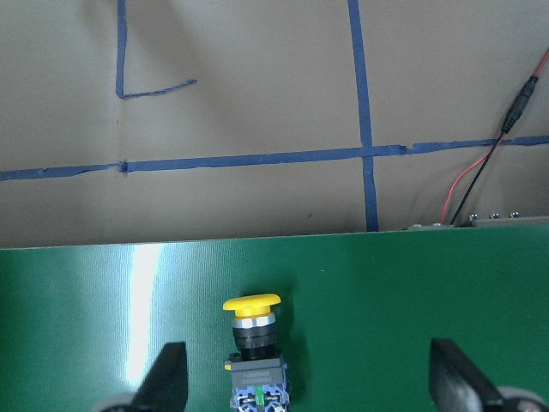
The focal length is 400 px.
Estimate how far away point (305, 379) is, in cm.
27.3
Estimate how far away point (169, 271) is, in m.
0.296
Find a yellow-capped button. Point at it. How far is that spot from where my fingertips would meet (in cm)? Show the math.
Where the fingertips would meet: pixel (305, 349), depth ≈ 16.0 cm
Yellow-capped button: pixel (256, 305), depth ≈ 26.7 cm
Ahead = object depth − fingertip depth = 26.7 − 16.0 = 10.7 cm
Right of the fingertips ≈ -2.5 cm
Down from the fingertips ≈ 0.9 cm
Straight-line distance = √(ahead² + right² + down²) = √(10.7² + (-2.5)² + 0.9²) = 11.0 cm
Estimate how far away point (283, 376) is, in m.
0.262
